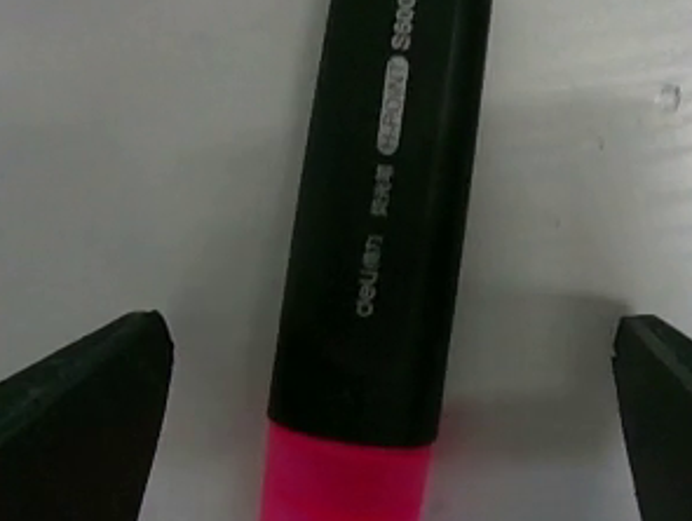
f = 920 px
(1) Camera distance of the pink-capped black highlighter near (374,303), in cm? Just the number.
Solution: 13.7
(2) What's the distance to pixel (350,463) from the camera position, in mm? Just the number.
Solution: 141
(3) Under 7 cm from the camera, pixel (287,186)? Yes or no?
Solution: no
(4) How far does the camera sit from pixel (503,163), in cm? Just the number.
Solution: 14.3
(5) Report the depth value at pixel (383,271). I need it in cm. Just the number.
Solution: 13.6
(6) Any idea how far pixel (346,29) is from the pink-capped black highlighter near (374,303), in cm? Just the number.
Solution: 4.0
